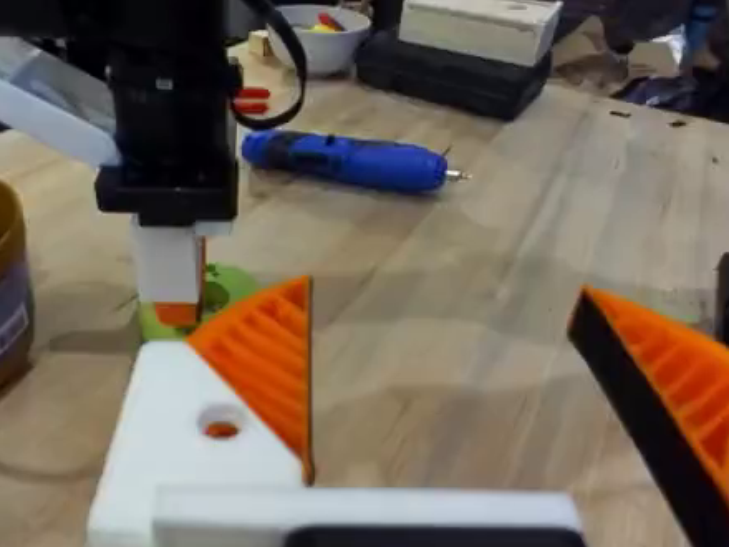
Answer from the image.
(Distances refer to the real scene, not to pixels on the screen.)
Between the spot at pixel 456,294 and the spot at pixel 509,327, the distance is 4.8 centimeters.
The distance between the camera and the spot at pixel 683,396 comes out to 17.6 centimeters.
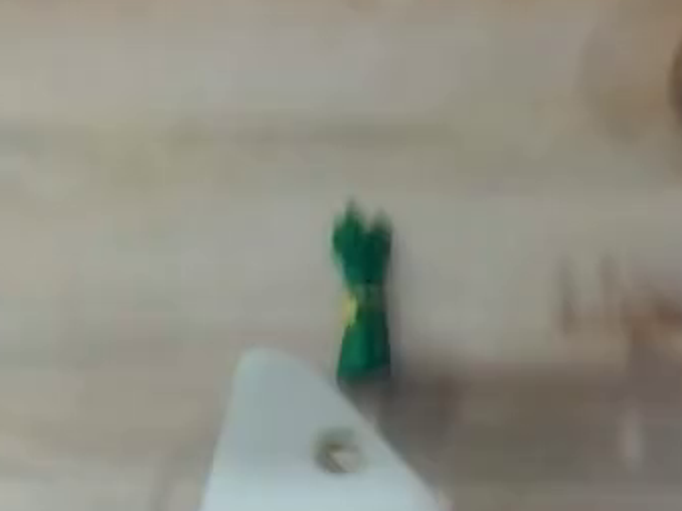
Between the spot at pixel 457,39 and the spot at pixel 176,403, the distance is 30.2 centimeters.
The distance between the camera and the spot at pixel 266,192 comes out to 48.5 centimeters.
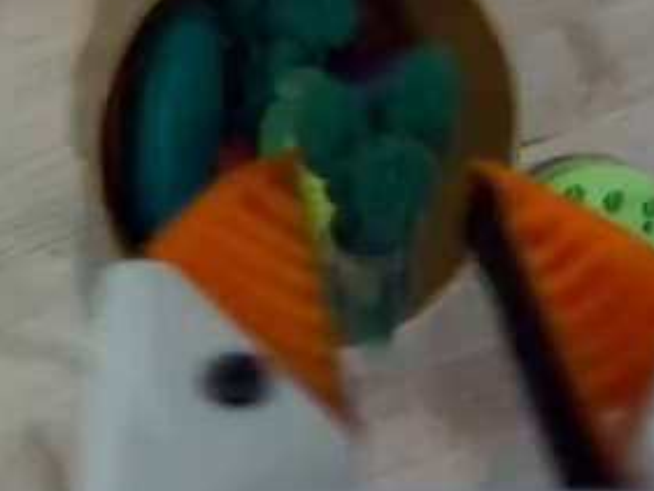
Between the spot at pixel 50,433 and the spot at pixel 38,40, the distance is 17.0 centimeters.
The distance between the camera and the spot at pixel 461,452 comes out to 42.0 centimeters.
